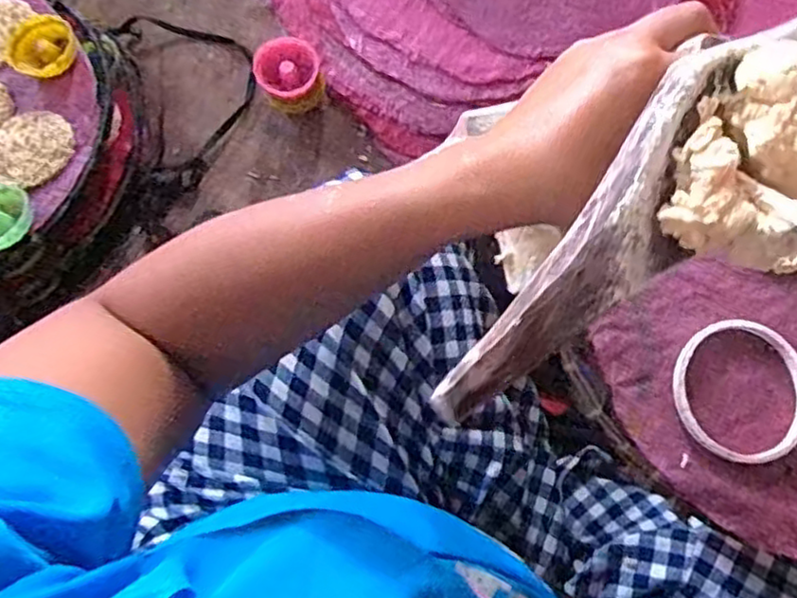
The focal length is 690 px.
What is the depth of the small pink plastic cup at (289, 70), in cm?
71.7
